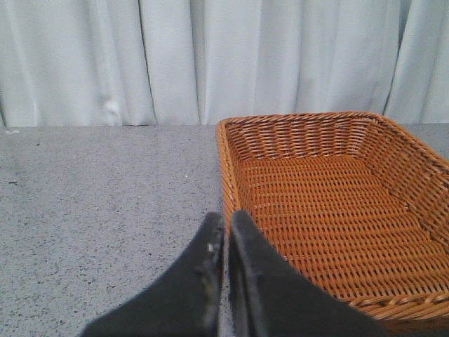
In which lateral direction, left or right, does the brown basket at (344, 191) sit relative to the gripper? Right
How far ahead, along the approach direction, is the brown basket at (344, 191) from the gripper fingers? 28.1 cm
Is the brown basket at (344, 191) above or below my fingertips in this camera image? Above
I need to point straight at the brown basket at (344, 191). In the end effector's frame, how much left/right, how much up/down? 14.9 cm right / 11.8 cm down
